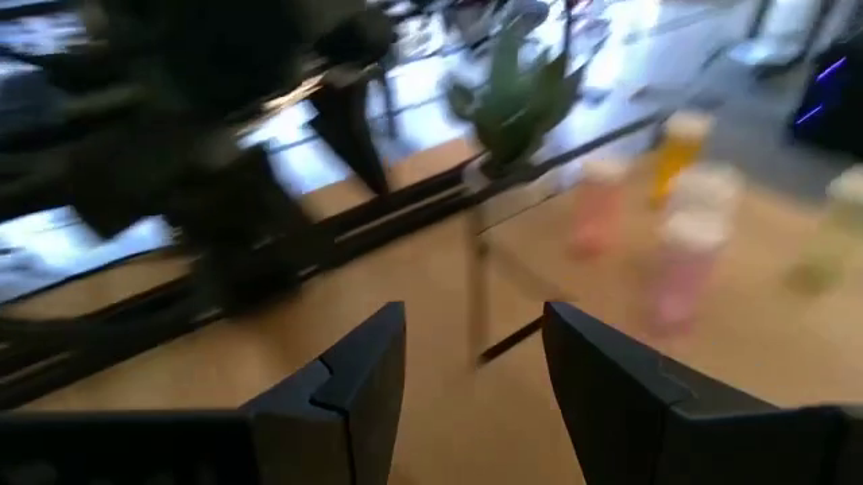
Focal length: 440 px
Input: To pick up the pink bottle at (600, 189), how wide is it across?
Output: It measures about 2.7 centimeters.
Input: If I'm looking through this camera, how far away is the pink bottle at (600, 189)?
Output: It's about 25.0 centimeters away.
